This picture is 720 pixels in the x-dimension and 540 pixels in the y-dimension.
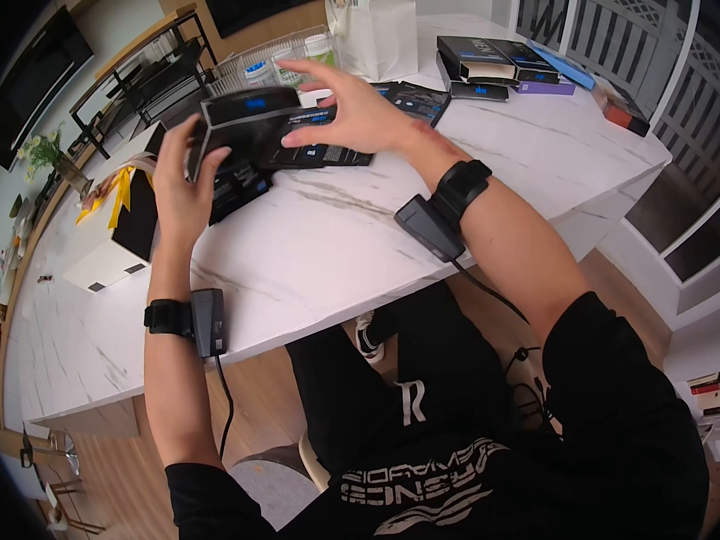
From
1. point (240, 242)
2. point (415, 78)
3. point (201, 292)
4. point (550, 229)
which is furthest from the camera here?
point (415, 78)

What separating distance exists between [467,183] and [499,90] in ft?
0.98

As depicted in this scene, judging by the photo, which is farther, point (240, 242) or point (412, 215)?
point (240, 242)

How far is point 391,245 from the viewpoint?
291 mm

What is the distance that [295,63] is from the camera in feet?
0.73

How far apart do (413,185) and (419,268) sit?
10.9cm

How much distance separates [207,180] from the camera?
0.843 ft

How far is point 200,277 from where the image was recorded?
1.054 ft

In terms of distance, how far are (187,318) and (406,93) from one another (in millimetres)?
460

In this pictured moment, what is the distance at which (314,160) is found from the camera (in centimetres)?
36.1

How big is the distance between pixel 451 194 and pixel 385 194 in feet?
0.34

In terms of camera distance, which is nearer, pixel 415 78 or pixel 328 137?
pixel 328 137

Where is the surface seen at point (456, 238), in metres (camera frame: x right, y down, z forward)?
(0.090, -0.029, 0.247)

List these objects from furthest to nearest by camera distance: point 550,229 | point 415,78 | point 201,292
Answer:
point 415,78 > point 201,292 > point 550,229

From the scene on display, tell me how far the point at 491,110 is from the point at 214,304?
0.48 meters

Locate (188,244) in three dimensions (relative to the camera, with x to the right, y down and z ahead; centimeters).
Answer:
(-18.9, -2.7, 26.3)

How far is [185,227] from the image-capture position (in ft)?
0.83

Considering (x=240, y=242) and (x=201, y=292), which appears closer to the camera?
(x=201, y=292)

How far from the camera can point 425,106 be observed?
0.38 metres

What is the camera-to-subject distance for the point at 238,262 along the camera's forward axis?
31.7 centimetres

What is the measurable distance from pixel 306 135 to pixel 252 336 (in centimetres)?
21.7

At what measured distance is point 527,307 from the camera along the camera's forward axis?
23.9 cm

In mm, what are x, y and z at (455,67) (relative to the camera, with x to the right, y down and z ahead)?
(162, -363, 375)
